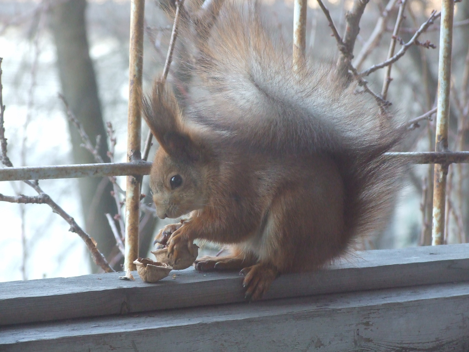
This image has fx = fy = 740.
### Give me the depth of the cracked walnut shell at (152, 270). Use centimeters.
Around 57.4 centimetres.

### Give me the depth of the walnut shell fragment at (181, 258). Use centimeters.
Around 59.7 centimetres.

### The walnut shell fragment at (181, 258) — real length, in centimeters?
Around 3.4 centimetres.

